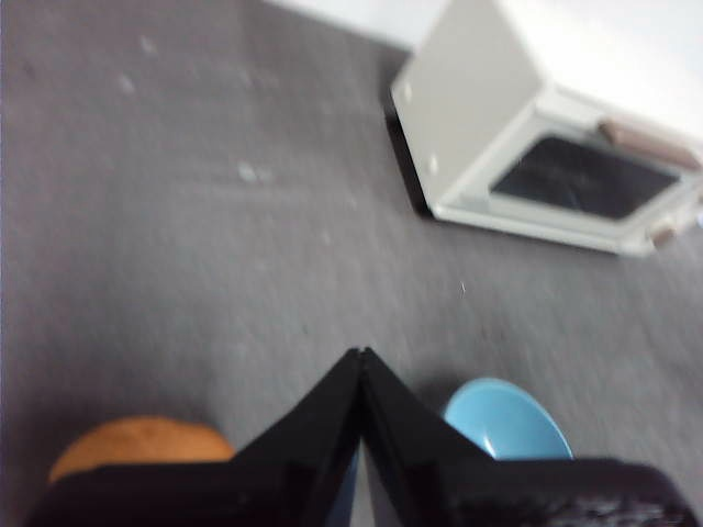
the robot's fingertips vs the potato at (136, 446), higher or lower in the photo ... higher
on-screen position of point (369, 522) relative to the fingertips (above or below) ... below
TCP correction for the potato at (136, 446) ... 0.112m left, 0.102m down
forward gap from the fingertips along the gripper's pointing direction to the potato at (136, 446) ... 0.098m
